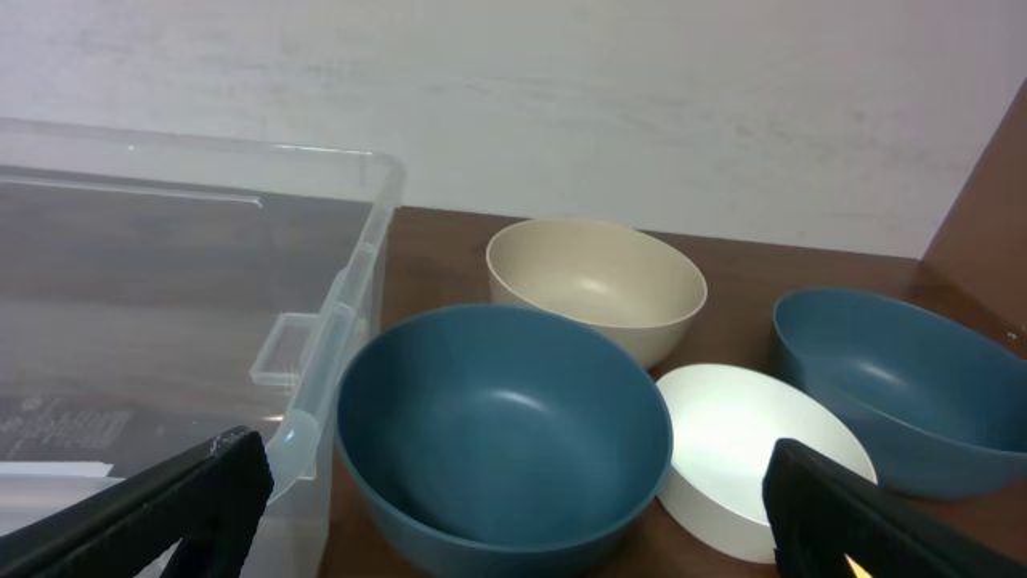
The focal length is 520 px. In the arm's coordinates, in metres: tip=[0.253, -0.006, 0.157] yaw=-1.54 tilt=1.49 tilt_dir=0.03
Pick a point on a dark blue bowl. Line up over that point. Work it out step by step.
Dark blue bowl: pixel (504, 419)
Going straight down, the gripper lands: below the image
Error right in the image ≈ 0.007 m
Error up in the image ≈ 0.185 m
Image right, in the arm's axes = (cos(yaw), sin(yaw)) = (cos(-1.54), sin(-1.54)) = (0.031, -1.000)
Image up, in the arm's axes = (-sin(yaw), cos(yaw)) = (1.000, 0.031)
Move = error right × image right + error up × image up = 0.007 × (0.031, -1.000) + 0.185 × (1.000, 0.031) = (0.185, -0.001) m
Goal = tip + move = (0.253, -0.006) + (0.185, -0.001) = (0.438, -0.007) m
Length of the move = √(0.185² + (-0.001)²) = 0.185 m
Lined up before the move (within 0.02 m)? 0.185 ≥ 0.02, so no
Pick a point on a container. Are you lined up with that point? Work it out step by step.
Container: pixel (194, 246)
Going straight down, the gripper lands: below the image
Error right in the image ≈ -0.214 m
Error up in the image ≈ 0.259 m
Image right, in the arm's axes = (cos(yaw), sin(yaw)) = (cos(-1.54), sin(-1.54)) = (0.031, -1.000)
Image up, in the arm's axes = (-sin(yaw), cos(yaw)) = (1.000, 0.031)
Move = error right × image right + error up × image up = -0.214 × (0.031, -1.000) + 0.259 × (1.000, 0.031) = (0.252, 0.222) m
Goal = tip + move = (0.253, -0.006) + (0.252, 0.222) = (0.505, 0.216) m
Length of the move = √(0.252² + 0.222²) = 0.336 m
Lined up (within 0.02 m)? 0.336 ≥ 0.02, so no
